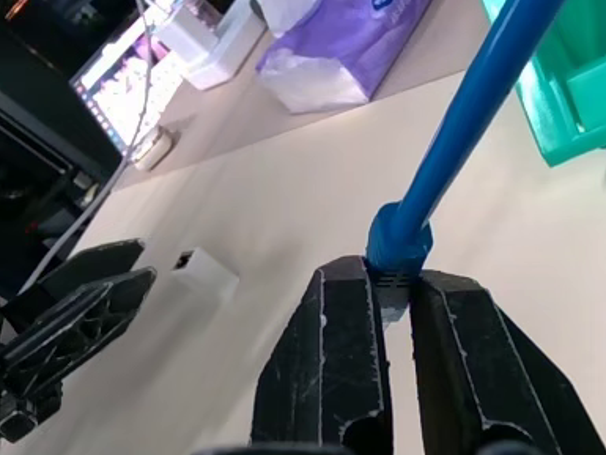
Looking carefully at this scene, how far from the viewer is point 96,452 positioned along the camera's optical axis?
34.0 cm

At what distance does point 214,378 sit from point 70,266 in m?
0.106

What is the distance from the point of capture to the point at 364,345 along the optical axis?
7.3 cm

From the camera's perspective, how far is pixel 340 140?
36.2 centimetres

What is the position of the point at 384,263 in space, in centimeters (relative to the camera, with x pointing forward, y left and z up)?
(10.0, -1.3, -0.6)

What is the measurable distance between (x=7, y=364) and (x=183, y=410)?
0.266 ft

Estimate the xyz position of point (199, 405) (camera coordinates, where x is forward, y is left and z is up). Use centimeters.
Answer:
(29.6, 4.9, -8.5)

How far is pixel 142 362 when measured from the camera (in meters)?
0.368

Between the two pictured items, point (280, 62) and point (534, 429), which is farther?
point (280, 62)

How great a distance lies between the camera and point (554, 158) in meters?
0.206

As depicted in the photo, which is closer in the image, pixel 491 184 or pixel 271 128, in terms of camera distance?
pixel 491 184

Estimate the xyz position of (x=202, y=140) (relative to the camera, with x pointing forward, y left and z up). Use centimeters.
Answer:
(58.5, 9.1, 7.9)

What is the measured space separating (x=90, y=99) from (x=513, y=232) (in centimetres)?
80.8

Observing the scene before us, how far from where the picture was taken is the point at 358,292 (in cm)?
8.6

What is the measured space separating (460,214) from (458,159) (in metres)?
0.192

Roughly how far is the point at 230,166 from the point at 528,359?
1.342ft

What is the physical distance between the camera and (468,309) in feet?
0.275

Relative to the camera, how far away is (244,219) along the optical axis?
391mm

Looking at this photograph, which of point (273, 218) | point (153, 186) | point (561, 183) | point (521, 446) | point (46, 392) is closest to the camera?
point (521, 446)

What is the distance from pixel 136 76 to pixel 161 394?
0.672 metres

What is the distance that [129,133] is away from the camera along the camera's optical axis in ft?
3.108

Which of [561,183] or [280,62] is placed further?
[280,62]

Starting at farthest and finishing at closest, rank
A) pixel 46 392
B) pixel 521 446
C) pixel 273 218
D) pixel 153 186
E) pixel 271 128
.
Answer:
pixel 153 186
pixel 271 128
pixel 273 218
pixel 46 392
pixel 521 446
